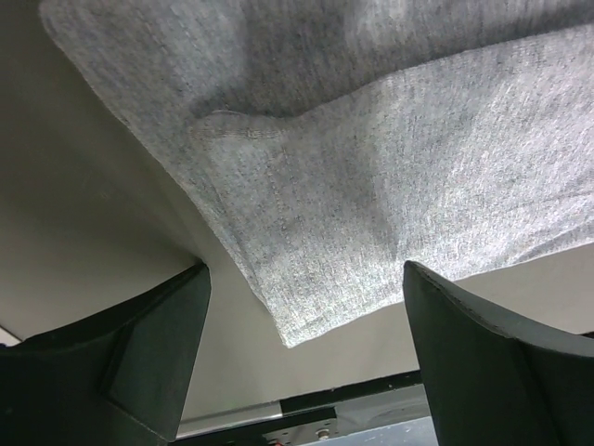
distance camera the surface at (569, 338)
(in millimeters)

About 72 mm.

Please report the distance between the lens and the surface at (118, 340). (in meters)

About 0.079 m.

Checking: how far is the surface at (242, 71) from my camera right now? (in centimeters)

About 9.1 cm.

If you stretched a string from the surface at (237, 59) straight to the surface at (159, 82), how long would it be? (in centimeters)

About 1.9 cm.

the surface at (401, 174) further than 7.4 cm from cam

Yes.

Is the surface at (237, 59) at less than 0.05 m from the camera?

No.

